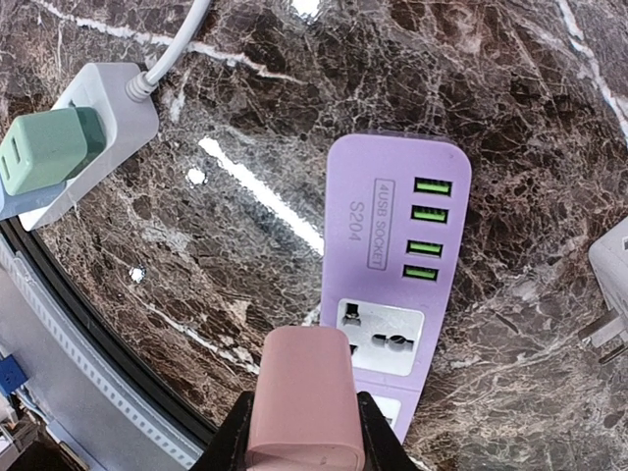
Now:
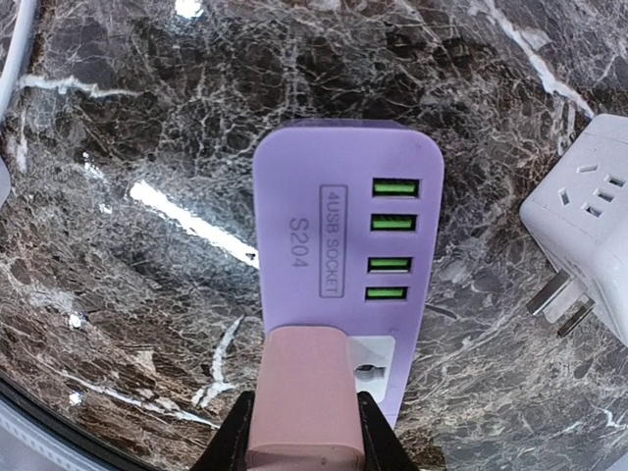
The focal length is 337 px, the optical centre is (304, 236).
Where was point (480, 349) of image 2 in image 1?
[530, 368]
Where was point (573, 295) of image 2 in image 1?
[617, 328]
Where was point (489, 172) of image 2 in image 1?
[570, 211]
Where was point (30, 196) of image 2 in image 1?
[176, 144]
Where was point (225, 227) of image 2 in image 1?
hidden
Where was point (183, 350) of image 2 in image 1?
[278, 307]
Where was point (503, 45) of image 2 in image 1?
[601, 108]
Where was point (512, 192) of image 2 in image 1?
[586, 233]
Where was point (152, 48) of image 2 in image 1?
[322, 49]
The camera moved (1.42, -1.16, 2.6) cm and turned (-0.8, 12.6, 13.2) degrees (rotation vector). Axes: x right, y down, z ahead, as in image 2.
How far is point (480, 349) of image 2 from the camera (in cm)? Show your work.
Match in image 1: (530, 368)
Lens distortion: too large to triangulate
Depth by eye ≈ 14.0 cm
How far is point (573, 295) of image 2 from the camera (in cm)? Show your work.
Match in image 1: (617, 328)
Lens distortion: too large to triangulate
Depth by eye ≈ 8.6 cm
